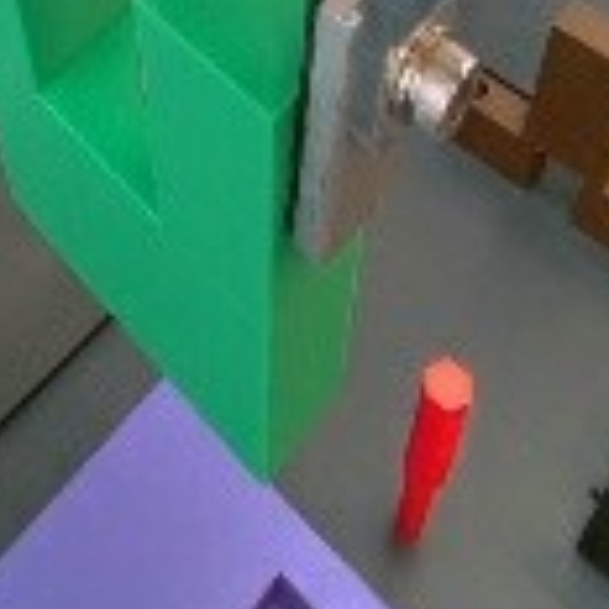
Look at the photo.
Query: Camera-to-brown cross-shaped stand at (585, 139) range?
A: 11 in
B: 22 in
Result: B
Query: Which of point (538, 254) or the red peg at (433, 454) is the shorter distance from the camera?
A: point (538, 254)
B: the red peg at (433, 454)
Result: B
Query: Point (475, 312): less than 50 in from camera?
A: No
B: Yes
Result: B
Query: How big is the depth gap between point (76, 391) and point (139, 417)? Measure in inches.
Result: 3 in
